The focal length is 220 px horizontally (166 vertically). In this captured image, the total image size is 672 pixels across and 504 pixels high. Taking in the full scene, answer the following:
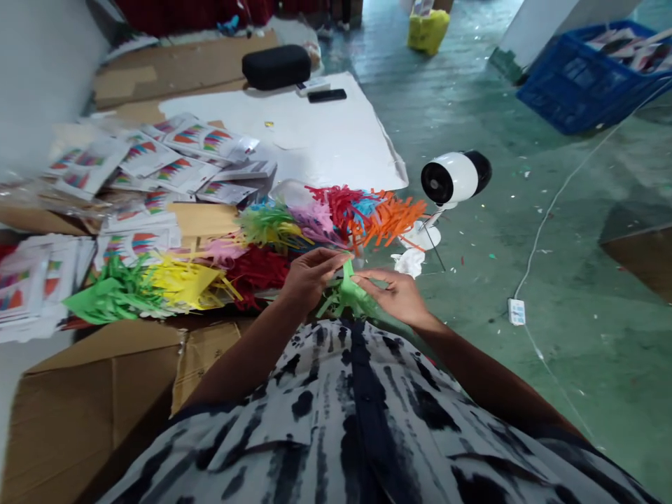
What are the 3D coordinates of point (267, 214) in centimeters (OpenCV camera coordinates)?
(-18.6, -13.4, 59.4)

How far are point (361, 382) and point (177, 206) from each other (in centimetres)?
69.4

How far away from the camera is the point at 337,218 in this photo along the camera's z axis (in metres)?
0.64

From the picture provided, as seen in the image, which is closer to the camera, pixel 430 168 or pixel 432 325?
pixel 432 325

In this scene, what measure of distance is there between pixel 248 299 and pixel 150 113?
42.93 inches

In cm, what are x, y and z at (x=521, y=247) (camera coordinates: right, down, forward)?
(130.7, -4.7, 157.8)

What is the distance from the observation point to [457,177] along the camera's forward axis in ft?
2.98

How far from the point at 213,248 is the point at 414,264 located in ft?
1.84

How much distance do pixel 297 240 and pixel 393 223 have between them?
29.3 centimetres

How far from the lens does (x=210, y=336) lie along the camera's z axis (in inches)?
28.04

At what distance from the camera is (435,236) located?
1524 millimetres

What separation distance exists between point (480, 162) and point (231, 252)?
942 mm

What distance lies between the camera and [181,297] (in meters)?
0.60

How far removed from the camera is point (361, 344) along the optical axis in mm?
425

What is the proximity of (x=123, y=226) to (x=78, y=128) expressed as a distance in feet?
1.44

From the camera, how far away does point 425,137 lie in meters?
1.89

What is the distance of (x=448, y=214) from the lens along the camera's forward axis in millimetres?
1747

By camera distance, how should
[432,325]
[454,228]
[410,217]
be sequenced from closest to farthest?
[432,325], [410,217], [454,228]

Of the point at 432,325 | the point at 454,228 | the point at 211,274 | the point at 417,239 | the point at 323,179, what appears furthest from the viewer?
the point at 454,228

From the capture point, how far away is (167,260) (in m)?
0.62

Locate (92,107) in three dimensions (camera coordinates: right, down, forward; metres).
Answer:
(-1.026, -0.803, 0.910)

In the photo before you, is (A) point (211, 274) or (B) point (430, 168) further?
(B) point (430, 168)

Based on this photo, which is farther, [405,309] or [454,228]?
[454,228]
